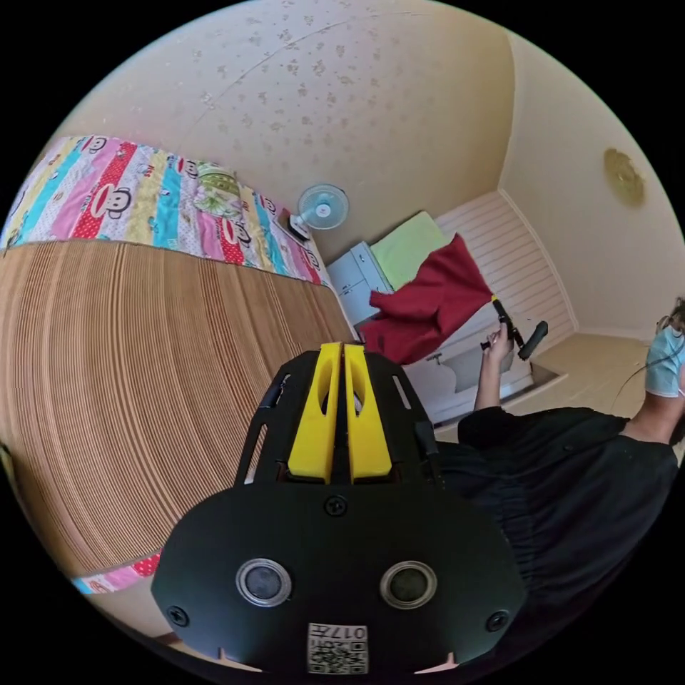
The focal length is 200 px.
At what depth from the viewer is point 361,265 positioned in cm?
255.4

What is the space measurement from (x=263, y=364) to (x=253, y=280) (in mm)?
437

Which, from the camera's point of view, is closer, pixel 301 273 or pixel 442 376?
pixel 301 273

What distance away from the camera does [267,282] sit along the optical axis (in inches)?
38.10

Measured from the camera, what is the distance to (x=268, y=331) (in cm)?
84.1

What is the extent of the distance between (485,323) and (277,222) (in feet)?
8.707

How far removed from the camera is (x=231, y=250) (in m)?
0.825

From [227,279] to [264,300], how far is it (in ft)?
0.663

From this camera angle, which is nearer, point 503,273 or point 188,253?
point 188,253

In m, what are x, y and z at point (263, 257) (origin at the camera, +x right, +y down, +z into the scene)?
(-0.471, -0.518, 1.029)

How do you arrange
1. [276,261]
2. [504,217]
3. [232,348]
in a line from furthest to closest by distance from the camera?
[504,217] > [276,261] > [232,348]

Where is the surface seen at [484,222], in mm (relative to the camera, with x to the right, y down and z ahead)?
(2045, -1858, 2185)

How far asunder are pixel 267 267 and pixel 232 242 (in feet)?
0.803

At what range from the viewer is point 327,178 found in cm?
137.5

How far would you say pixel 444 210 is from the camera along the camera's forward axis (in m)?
2.390

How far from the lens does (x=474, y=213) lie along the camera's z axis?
2227 mm

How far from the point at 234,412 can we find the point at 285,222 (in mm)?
1531

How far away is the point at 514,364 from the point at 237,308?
3.121m

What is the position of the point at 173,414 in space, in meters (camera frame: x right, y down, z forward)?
(-0.460, 0.174, 0.400)

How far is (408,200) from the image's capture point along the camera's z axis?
6.600 feet

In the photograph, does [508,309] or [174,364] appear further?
[508,309]

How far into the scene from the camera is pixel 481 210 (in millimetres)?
2172

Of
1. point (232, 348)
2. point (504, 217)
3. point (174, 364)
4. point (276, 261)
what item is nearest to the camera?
point (174, 364)
